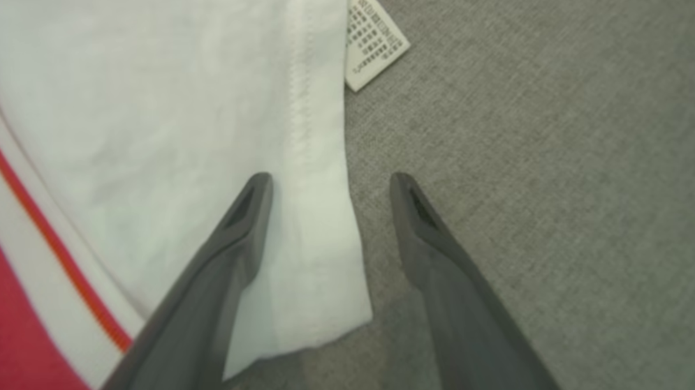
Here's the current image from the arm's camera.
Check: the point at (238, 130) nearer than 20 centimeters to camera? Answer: Yes
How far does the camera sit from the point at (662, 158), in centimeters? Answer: 11.3 centimeters.
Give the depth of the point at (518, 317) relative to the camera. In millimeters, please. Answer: Close to 103 millimeters.
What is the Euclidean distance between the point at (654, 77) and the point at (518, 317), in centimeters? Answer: Estimated: 9.4 centimeters.
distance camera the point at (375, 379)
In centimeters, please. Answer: Looks like 9.9 centimeters.
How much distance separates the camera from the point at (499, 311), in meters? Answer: That's 0.067 meters.
